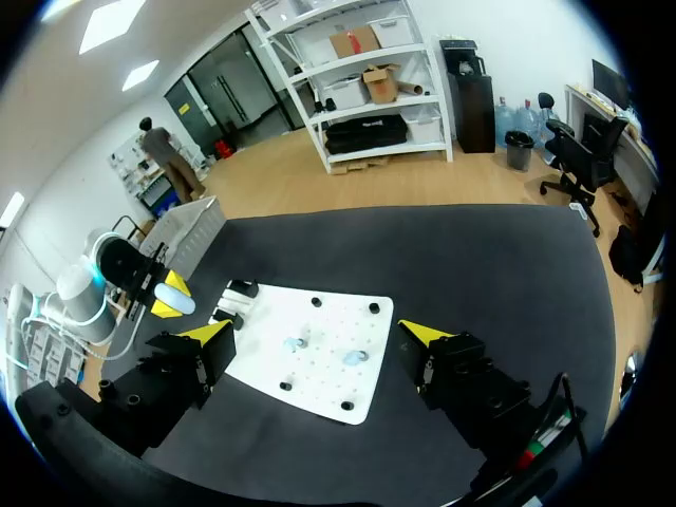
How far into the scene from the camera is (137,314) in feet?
1.560

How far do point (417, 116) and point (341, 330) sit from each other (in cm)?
186.5

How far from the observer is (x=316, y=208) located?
1746 mm

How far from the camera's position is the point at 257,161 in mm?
3080

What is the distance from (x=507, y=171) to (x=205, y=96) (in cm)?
456.8

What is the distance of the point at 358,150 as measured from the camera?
1.861 meters

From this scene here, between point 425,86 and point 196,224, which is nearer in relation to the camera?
point 196,224

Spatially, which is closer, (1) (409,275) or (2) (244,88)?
(1) (409,275)

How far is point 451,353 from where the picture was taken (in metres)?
0.064

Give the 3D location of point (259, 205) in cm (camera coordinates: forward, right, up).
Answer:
(211.9, -63.3, 40.5)

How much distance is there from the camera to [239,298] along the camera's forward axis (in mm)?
363

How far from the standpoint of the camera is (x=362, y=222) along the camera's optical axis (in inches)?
15.04

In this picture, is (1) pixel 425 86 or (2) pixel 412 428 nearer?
(2) pixel 412 428

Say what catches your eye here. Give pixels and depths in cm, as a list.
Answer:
- board (318,374): 23.4 cm

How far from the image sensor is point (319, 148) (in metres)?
1.880

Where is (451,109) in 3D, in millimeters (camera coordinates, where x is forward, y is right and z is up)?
(1529, 1181, 1270)

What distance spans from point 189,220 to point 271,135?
3.532 meters

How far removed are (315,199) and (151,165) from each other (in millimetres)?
3607
